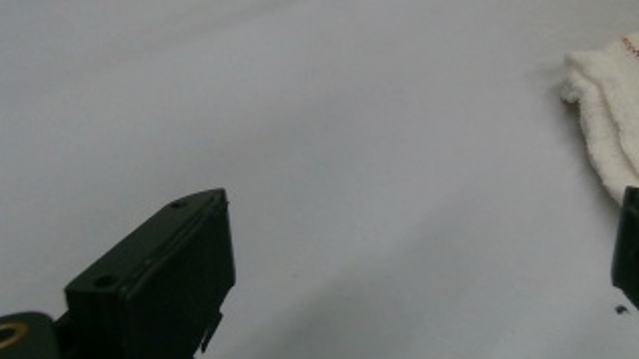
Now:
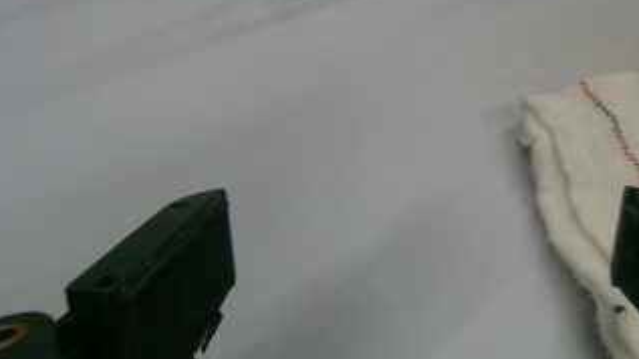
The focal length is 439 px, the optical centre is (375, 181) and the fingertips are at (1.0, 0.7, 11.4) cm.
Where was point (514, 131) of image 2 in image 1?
[559, 89]
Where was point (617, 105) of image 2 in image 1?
out of view
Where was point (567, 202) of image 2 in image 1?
[619, 150]
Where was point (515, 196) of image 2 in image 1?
[564, 148]
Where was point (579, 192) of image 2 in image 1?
[631, 140]
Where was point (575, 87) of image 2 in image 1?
[618, 44]
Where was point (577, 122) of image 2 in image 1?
[623, 75]
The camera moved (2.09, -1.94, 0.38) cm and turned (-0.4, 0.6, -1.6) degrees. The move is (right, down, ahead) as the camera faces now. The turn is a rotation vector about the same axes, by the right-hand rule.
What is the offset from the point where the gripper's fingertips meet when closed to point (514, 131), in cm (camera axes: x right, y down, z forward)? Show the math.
Same point in image 1: (559, 89)
Lens distortion: small
Corrected for the turn = (559, 89) rotated by (0.4, -0.6, 1.6) degrees = (556, 91)
Disparity in x = 556 - 514 = 42 px
Pixels from centre = 556 - 375 = 181 px
Depth = (focal length · move right - pixels from centre · move ahead) / disparity = (439 · 2.09 - 181 · 0.38) / 42 = (917.51 - 68.78) / 42 = 848.73 / 42 = 20.2 cm
Right of the camera = (x - centre x) · depth / focal length = (514 - 375) · 20.2 / 439 = 6.4 cm
Down from the camera = (y - centre y) · depth / focal length = (131 - 181) · 20.2 / 439 = -2.3 cm
From the fingertips = (right, down, depth) - fingertips = (6.4, -2.3, 20.2) - (1.0, 0.7, 11.4) = (5.4, -3.0, 8.8) cm
Between the fingers? no
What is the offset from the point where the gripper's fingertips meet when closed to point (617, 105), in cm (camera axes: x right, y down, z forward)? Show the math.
Same point in image 1: out of view, so can't triangulate
Depth ≈ 19.4 cm
Right of the camera = (x - centre x) · depth / focal length = (617 - 375) · 19.4 / 439 = 10.7 cm
Down from the camera = (y - centre y) · depth / focal length = (105 - 181) · 19.4 / 439 = -3.4 cm
From the fingertips = (right, down, depth) - fingertips = (10.7, -3.4, 19.4) - (1.0, 0.7, 11.4) = (9.7, -4.1, 8.0) cm
Between the fingers? no
